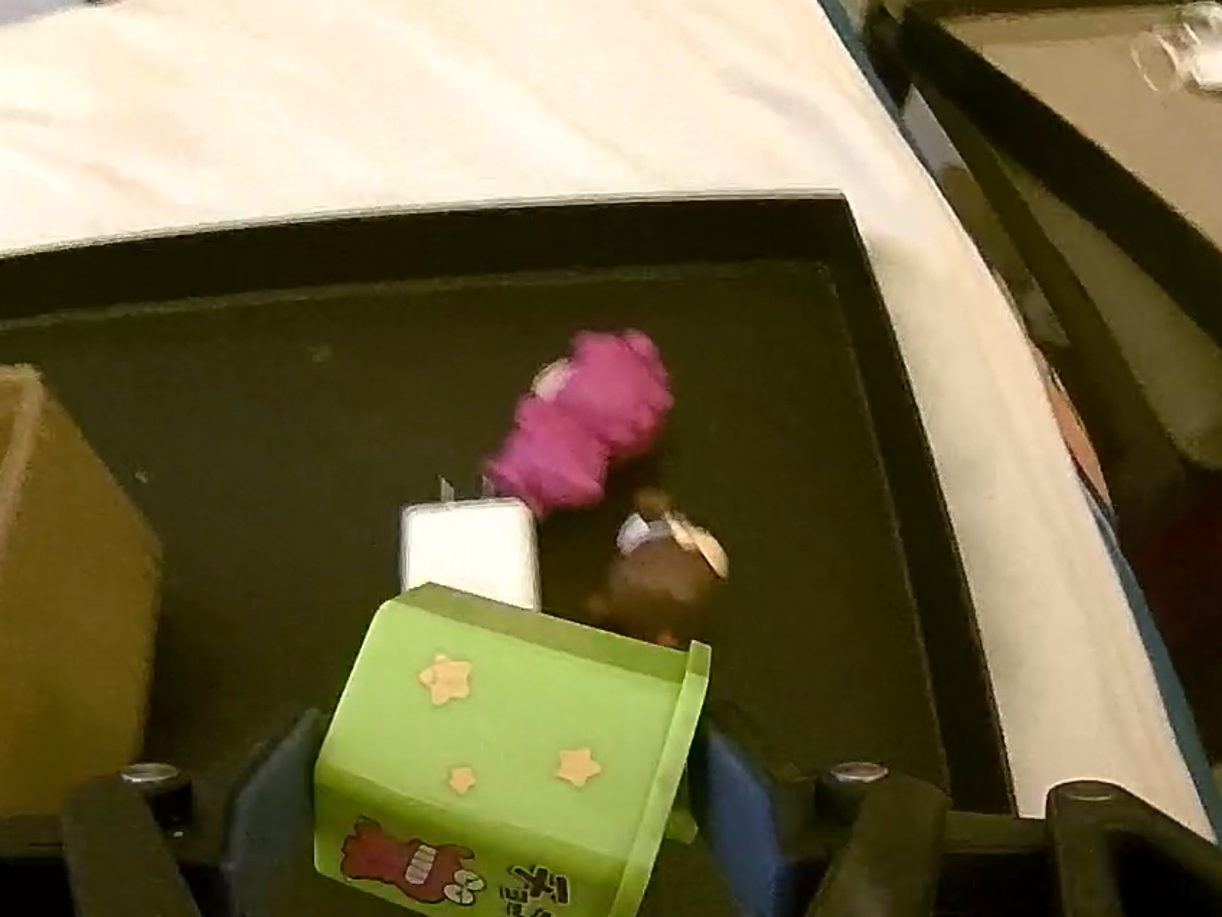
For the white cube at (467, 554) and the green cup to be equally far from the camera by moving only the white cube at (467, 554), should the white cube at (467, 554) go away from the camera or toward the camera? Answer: Toward the camera
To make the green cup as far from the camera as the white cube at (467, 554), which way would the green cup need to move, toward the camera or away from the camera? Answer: Away from the camera
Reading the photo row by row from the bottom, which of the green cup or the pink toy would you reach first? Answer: The green cup
